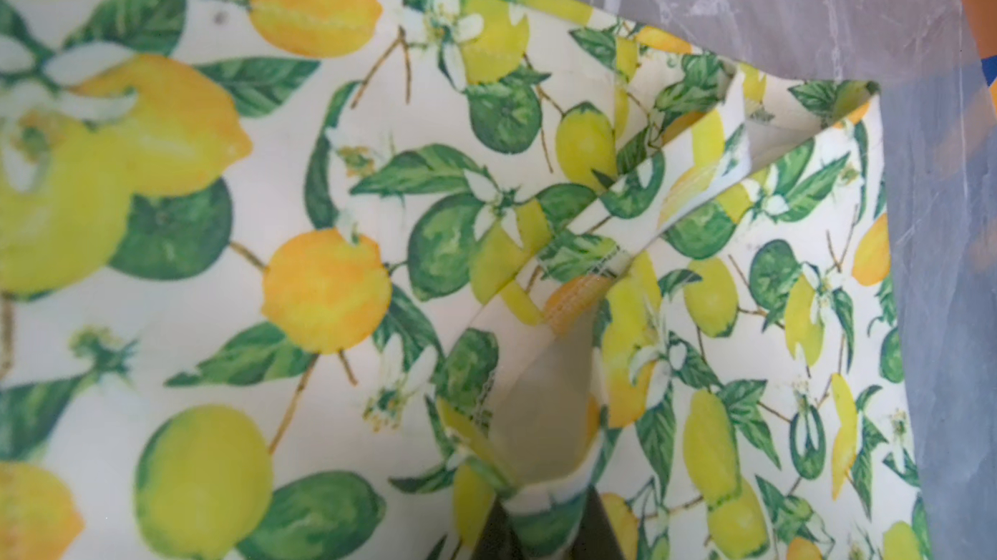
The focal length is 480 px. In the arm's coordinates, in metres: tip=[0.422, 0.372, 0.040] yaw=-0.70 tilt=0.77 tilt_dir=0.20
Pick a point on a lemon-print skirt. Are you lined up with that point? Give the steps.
Lemon-print skirt: at (283, 174)
Going straight down, the gripper lands at: (505, 479)
Gap right in the picture ≈ -0.049 m
Gap up in the picture ≈ 0.061 m
Picture right, in the arm's axes = (cos(yaw), sin(yaw)) = (cos(-0.70), sin(-0.70)) = (0.765, -0.644)
Picture up, in the arm's axes = (-sin(yaw), cos(yaw)) = (0.644, 0.765)
Move = gap right * picture right + gap up * picture up = -0.049 * (0.765, -0.644) + 0.061 * (0.644, 0.765) = (0.002, 0.078) m
Goal = tip + move = (0.422, 0.372) + (0.002, 0.078) = (0.424, 0.450) m
Distance to move = sqrt(0.002^2 + 0.078^2) = 0.078 m
Lined up (within 0.02 m)? 0.078 >= 0.02, so no
